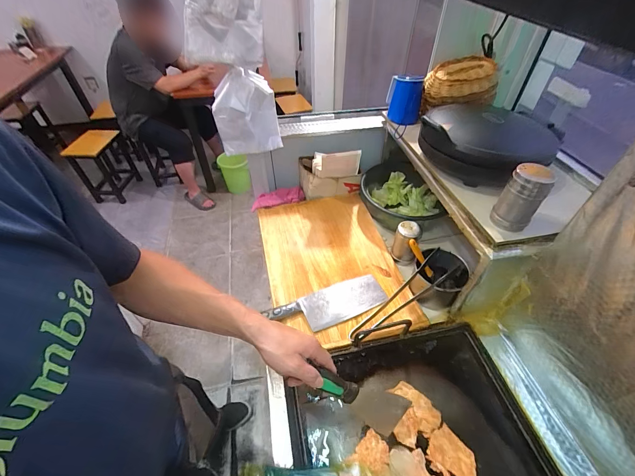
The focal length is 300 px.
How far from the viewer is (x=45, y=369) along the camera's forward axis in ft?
0.69

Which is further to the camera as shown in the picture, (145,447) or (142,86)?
(142,86)

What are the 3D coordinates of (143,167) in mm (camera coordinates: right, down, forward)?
(-1249, -506, 2134)

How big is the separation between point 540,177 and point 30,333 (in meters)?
0.63

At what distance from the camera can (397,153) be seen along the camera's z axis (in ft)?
2.88

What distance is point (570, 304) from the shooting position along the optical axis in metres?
0.50

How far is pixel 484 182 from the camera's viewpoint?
60.0 centimetres

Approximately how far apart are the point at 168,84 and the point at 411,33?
129.0 centimetres

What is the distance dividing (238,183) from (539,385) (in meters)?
1.74

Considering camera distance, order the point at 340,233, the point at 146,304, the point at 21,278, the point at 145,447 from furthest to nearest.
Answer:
1. the point at 340,233
2. the point at 146,304
3. the point at 145,447
4. the point at 21,278

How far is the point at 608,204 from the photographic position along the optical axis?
0.42m

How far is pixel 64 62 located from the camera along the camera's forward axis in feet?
6.53

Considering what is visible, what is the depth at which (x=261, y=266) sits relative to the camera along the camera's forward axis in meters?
1.60

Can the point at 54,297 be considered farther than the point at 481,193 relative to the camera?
No

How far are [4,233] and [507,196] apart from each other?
0.62 metres

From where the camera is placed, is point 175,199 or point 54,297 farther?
point 175,199

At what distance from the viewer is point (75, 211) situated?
27.6 cm

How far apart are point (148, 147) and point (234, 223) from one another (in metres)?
0.86

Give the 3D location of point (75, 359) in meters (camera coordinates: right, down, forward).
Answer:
(-0.196, 0.098, 0.241)

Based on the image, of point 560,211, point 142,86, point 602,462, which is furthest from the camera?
point 142,86

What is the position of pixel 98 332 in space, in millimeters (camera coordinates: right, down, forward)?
(-199, 86, 270)

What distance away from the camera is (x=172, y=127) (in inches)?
65.52

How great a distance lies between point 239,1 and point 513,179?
1.910ft
